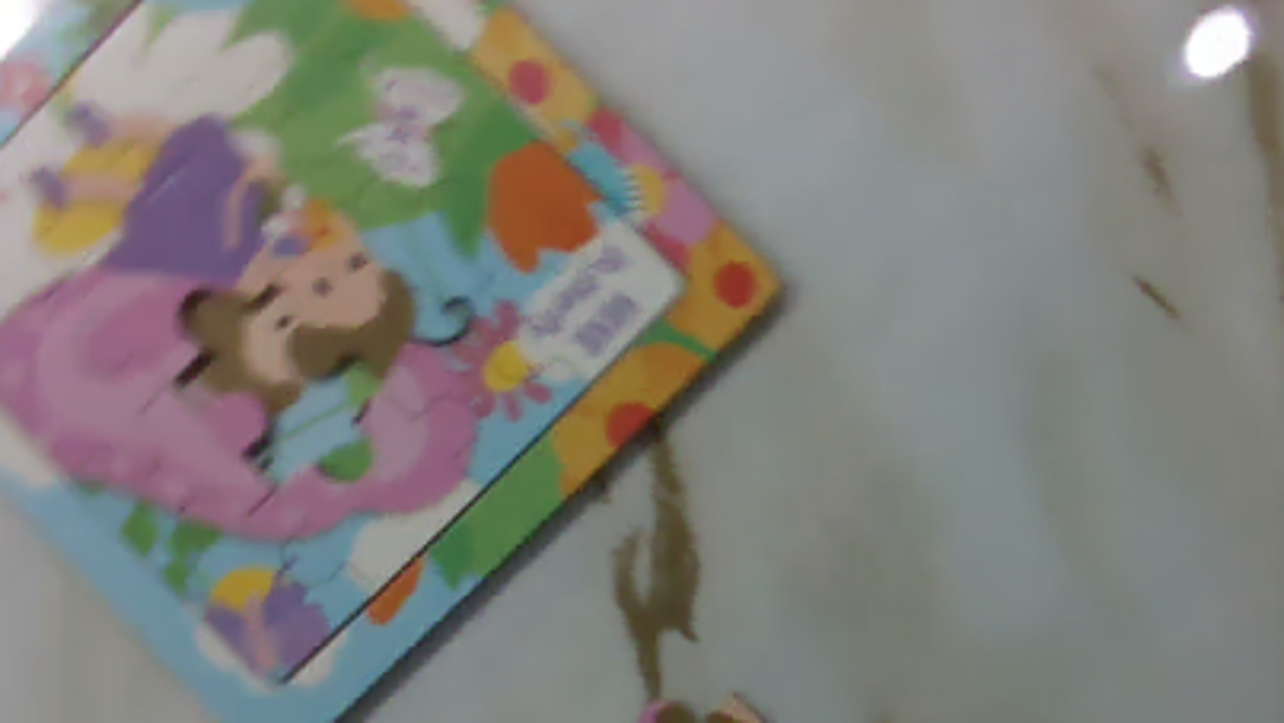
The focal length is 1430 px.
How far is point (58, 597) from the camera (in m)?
0.30
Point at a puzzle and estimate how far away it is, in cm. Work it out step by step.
Pixel: (285, 275)
Edges: (42, 26), (530, 530)
Apparent size = sqrt((530 - 42)^2 + (530 - 26)^2) = 702 px
True size: about 14.7 cm
Distance = focal length * true size / apparent size = 1430 * 14.7 / 702 = 29.9 cm
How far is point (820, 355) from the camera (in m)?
0.29
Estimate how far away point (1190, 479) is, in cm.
28.7
